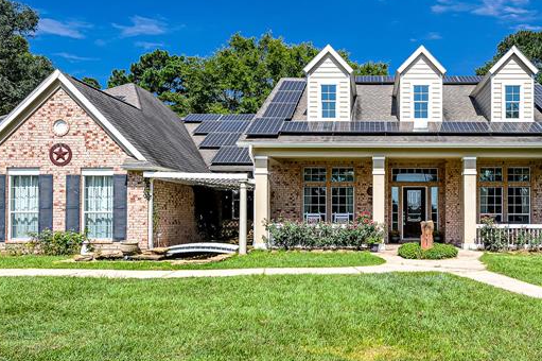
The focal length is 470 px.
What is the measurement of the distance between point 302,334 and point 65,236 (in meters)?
13.1

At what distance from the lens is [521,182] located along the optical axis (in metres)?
17.2

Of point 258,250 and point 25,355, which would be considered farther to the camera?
point 258,250

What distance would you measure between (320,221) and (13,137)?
35.5 feet

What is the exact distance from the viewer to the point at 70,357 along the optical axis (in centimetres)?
580

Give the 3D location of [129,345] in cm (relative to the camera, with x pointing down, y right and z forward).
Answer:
(203, -165, 612)

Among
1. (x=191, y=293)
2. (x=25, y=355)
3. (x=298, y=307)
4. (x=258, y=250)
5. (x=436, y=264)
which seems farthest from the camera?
(x=258, y=250)

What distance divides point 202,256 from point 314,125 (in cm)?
609

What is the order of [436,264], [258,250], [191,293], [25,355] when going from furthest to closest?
[258,250] → [436,264] → [191,293] → [25,355]

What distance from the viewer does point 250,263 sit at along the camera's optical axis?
1326 centimetres

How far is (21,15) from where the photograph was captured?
152ft

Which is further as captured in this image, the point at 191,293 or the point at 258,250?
the point at 258,250

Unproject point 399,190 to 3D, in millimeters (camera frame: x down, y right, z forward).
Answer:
(405, 5276, 18546)

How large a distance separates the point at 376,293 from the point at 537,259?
6824mm

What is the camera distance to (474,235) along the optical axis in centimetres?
1545

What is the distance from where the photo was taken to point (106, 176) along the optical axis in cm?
1748

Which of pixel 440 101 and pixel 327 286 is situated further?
pixel 440 101

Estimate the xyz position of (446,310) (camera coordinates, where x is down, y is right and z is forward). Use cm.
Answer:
(207, 277, 694)

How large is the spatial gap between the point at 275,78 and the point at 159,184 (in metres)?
23.6

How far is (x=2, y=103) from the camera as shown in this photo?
4119 cm

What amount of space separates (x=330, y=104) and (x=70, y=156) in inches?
357

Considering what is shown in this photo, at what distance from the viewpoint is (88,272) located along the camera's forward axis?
40.7ft

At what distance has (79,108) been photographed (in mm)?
17922
